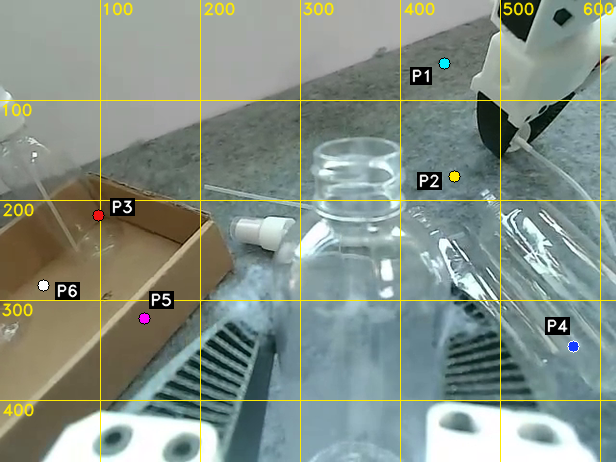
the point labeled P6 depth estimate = 31 cm
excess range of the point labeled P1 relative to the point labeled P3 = 7 cm
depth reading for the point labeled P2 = 30 cm
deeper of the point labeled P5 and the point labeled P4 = the point labeled P5
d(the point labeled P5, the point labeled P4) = 21 cm
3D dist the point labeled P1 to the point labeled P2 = 17 cm
